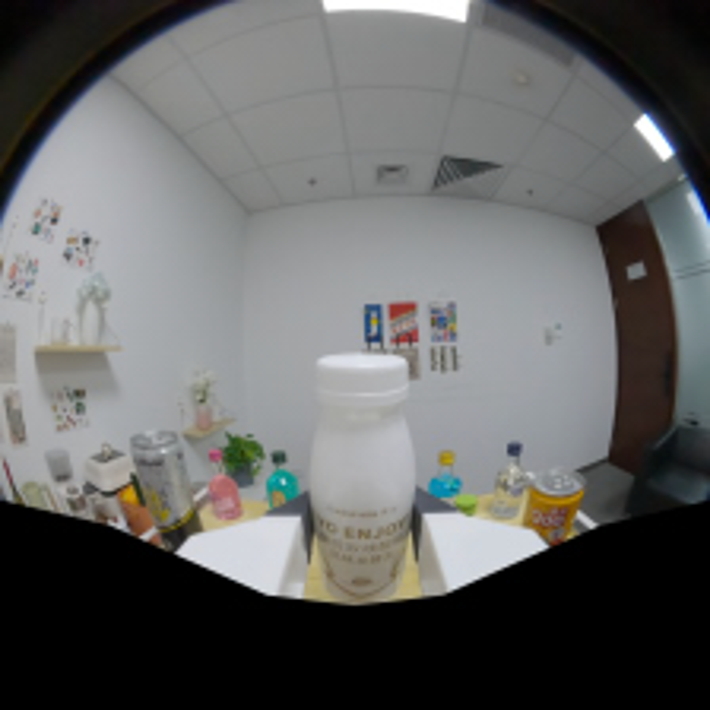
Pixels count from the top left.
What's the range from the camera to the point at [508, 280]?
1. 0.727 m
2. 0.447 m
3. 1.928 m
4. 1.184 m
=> 3. 1.928 m
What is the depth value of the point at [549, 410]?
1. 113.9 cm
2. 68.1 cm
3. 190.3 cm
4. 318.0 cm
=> 3. 190.3 cm
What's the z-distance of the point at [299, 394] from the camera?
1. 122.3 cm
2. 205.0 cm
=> 2. 205.0 cm
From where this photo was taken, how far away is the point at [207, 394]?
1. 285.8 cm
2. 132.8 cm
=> 2. 132.8 cm
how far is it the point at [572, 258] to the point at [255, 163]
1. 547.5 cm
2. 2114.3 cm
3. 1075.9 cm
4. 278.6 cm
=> 4. 278.6 cm
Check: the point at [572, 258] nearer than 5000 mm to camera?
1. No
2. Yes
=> 2. Yes
